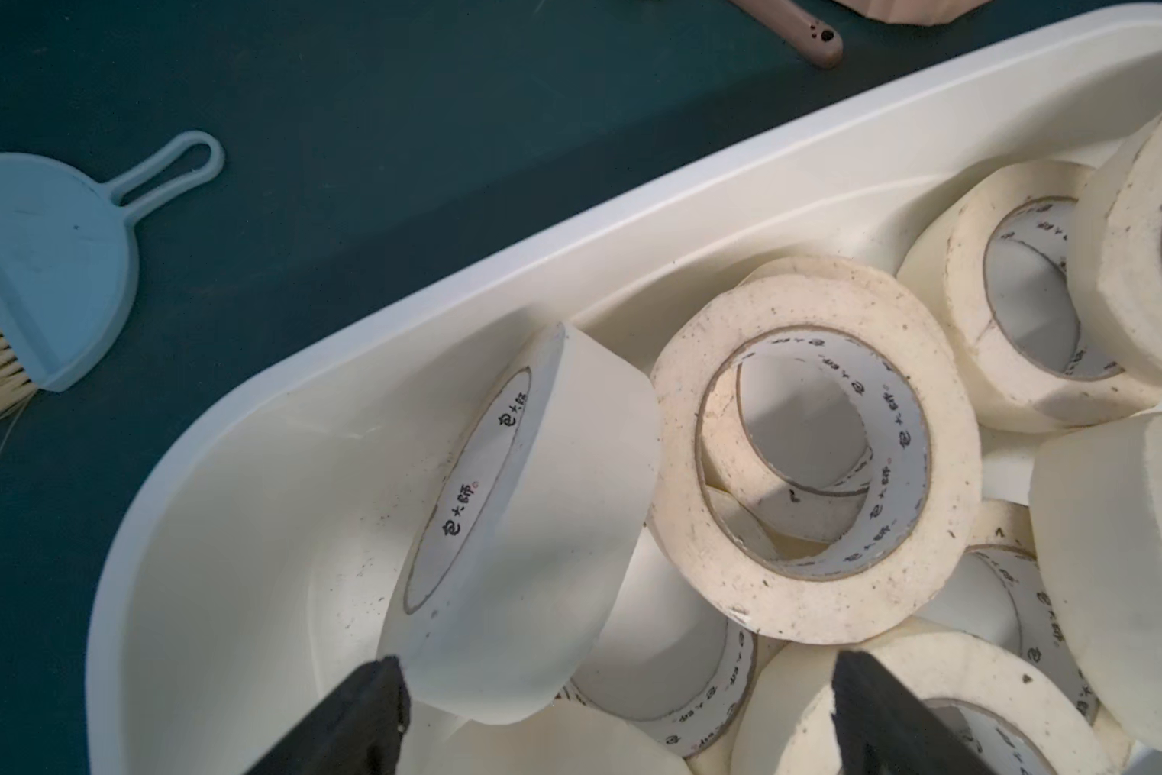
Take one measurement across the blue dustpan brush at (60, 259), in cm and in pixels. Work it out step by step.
Real span ≈ 10.5 cm
Edge pixels: (49, 158), (74, 381)
Apparent span = √((74 - 49)² + (381 - 158)²) = 224 px
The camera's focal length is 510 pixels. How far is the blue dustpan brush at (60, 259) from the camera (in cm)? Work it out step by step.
Depth = focal length · real span / apparent span = 510 · 10.5 / 224 = 23.9 cm
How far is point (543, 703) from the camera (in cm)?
12.9
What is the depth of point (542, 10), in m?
0.28
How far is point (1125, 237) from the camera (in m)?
0.19
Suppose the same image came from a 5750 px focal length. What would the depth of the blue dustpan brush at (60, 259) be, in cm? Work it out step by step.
Depth = focal length · real span / apparent span = 5750 · 10.5 / 224 = 269.5 cm
